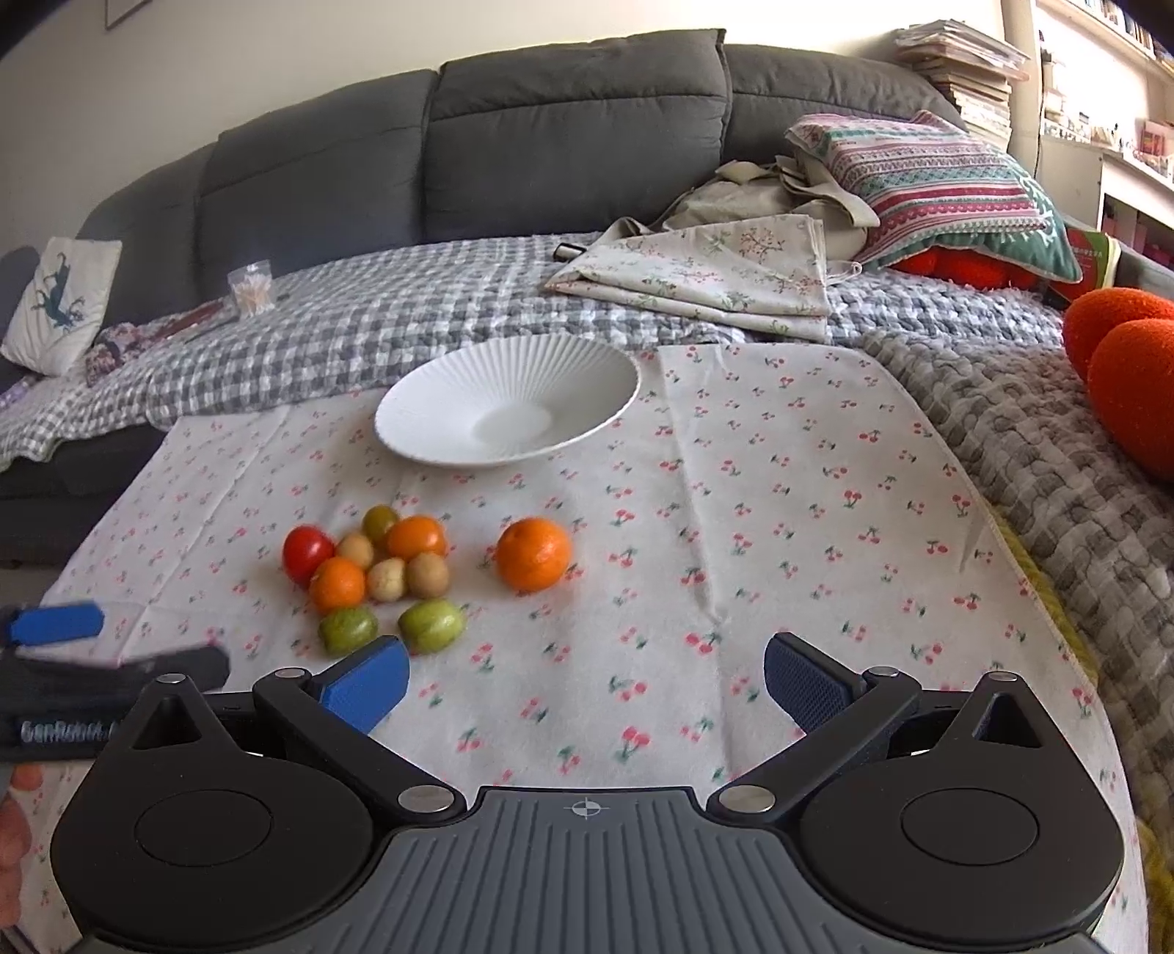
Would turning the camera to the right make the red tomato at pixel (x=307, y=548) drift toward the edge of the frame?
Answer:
yes
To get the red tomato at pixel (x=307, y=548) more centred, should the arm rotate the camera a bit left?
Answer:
yes
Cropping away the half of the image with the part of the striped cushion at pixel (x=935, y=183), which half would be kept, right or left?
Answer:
left
